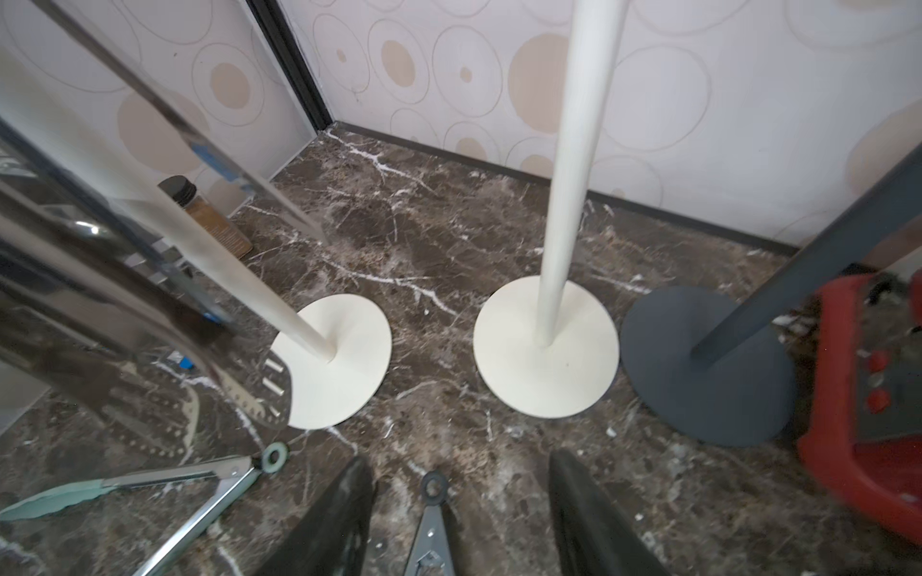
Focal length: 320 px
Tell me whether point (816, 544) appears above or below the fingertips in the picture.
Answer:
Below
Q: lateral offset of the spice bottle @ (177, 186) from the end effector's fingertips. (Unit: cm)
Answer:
31.9 cm to the left
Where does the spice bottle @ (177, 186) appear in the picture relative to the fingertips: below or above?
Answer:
Above
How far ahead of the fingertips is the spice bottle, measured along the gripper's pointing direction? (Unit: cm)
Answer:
Roughly 30.4 cm
